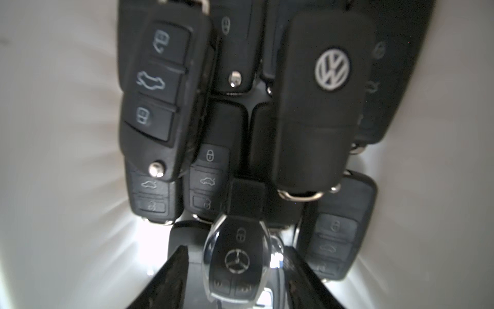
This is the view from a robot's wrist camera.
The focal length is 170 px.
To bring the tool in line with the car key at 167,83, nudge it left.
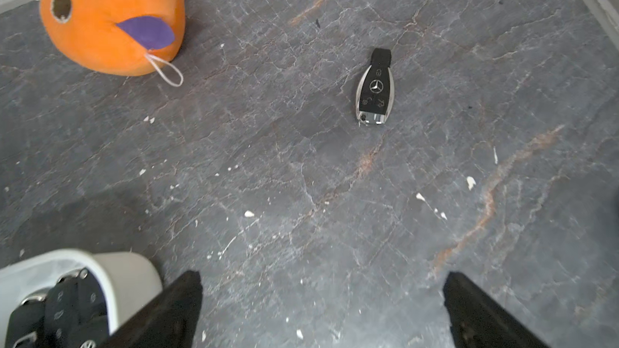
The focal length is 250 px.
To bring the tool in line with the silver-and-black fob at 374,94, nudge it right.
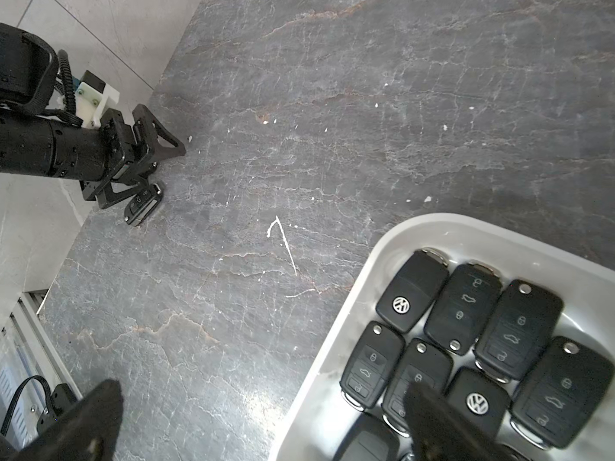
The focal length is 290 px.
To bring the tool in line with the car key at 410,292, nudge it right.
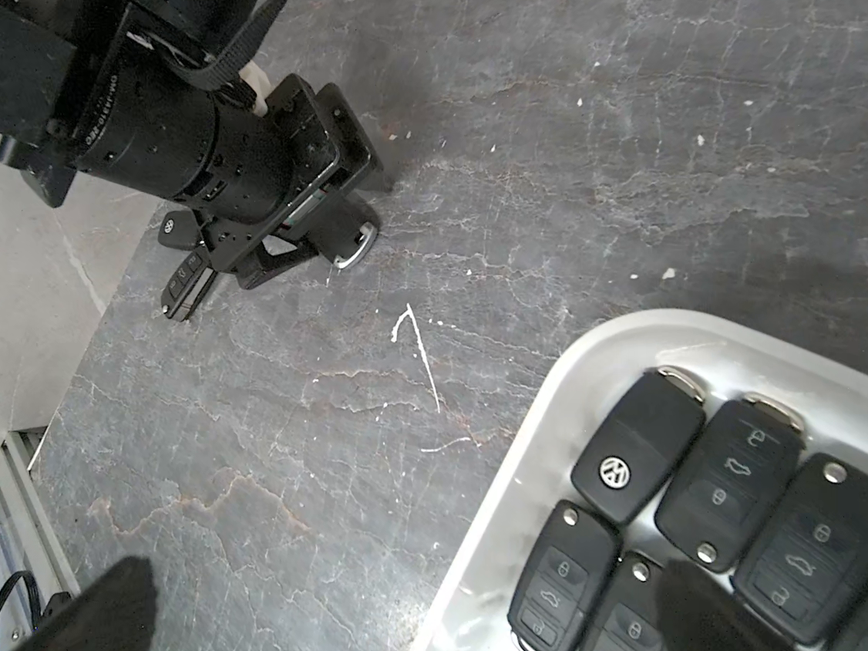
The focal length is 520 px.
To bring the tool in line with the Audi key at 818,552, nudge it right.
